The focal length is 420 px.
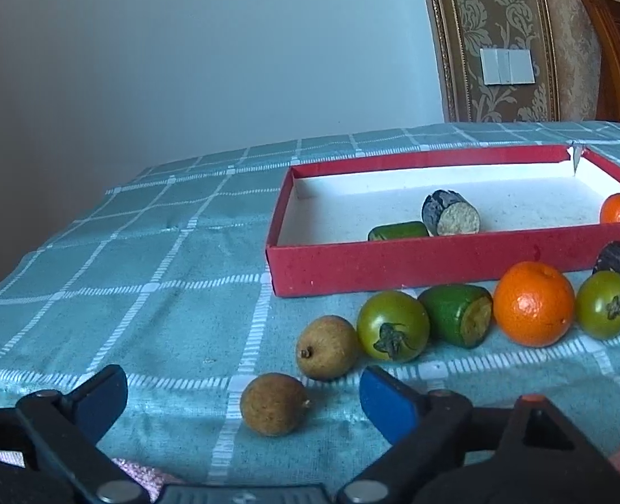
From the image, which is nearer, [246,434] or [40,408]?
[40,408]

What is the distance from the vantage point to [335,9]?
83.4 cm

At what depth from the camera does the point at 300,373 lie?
0.199m

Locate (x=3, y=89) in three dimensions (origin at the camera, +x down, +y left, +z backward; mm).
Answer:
(-384, 675, -717)

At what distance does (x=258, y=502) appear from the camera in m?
0.057

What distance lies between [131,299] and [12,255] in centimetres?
82.8

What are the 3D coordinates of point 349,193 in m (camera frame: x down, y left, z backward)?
(-0.057, -0.039, -0.411)

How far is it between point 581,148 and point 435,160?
176 mm

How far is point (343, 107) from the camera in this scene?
3.024 feet

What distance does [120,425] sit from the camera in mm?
171

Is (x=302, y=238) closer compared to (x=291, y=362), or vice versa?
(x=291, y=362)

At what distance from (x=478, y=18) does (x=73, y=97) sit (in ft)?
3.139

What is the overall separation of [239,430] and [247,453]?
14 millimetres

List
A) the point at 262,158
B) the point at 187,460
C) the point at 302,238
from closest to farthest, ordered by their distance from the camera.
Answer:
the point at 187,460 < the point at 302,238 < the point at 262,158

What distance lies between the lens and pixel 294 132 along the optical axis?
0.921 m

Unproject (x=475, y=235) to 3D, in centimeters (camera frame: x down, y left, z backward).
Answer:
(-1.0, -9.5, -22.9)

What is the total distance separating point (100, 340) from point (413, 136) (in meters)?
0.561

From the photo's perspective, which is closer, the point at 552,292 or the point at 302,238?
the point at 552,292

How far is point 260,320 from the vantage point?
0.245m

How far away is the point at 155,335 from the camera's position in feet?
0.786

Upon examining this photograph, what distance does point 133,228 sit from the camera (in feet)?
1.384

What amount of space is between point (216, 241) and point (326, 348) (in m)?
0.206

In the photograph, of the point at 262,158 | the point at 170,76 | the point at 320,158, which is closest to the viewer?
the point at 320,158
